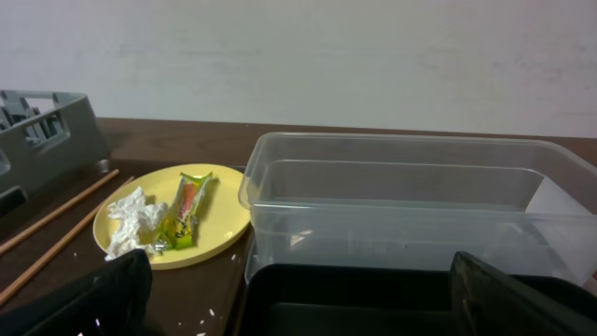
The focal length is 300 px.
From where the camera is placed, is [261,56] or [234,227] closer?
[234,227]

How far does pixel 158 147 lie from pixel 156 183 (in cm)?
15.2

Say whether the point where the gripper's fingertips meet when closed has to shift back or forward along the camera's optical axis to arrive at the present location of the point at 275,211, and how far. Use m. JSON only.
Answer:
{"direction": "forward", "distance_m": 0.135}

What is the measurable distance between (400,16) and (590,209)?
1.264 ft

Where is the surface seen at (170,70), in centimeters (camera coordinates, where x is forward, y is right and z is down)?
(59.7, -24.8, -19.0)

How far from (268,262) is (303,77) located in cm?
39.6

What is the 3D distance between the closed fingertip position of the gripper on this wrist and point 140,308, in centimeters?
4.7

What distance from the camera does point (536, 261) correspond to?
25.1cm

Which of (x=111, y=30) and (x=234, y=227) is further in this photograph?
(x=111, y=30)

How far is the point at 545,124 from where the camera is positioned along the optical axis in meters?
0.561

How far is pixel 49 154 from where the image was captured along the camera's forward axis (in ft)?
1.364

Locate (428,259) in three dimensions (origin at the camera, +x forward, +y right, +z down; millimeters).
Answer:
(252, 111, 77)

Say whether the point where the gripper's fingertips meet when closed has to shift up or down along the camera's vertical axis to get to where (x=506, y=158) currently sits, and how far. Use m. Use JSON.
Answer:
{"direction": "up", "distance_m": 0.044}

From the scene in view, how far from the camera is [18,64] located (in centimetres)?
62.8

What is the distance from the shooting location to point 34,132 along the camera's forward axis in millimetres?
394

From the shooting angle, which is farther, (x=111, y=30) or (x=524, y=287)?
(x=111, y=30)

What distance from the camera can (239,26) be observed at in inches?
21.45

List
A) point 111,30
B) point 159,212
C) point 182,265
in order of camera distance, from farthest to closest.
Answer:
1. point 111,30
2. point 159,212
3. point 182,265

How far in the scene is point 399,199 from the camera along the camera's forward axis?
378mm

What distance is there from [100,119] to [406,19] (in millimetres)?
644

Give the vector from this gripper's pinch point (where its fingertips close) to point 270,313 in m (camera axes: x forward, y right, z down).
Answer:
(0.166, -0.021, 0.092)

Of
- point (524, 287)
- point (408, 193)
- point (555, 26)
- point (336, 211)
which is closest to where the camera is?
point (524, 287)

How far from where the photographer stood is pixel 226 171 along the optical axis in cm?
42.4

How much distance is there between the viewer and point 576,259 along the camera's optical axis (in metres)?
0.245

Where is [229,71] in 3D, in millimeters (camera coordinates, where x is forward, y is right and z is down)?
(584, -127, -184)

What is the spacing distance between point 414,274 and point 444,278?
2.4 centimetres

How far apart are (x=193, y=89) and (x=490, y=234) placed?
55.9 cm
